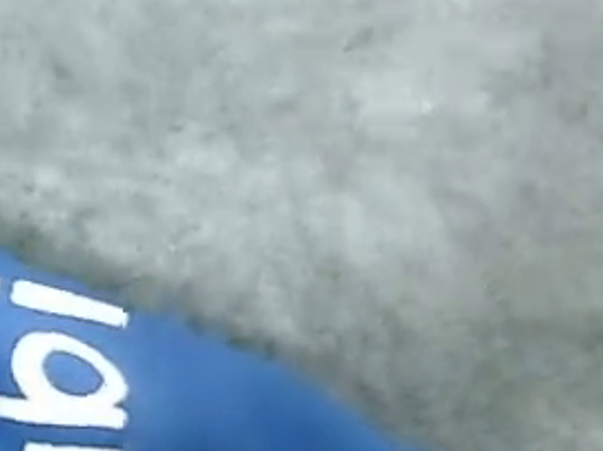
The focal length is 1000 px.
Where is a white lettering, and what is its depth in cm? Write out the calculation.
Location: (43, 418)
Endpoints: (46, 425), (53, 332)
Span in pixels = sqrt((53 - 46)^2 + (425 - 332)^2) = 93 px
Actual span ≈ 1.1 cm
Depth = focal length * actual span / span in pixels = 1000 * 1.1 / 93 = 11.8 cm
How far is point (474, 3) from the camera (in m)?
0.119
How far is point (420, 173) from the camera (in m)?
0.123
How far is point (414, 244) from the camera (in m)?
0.125
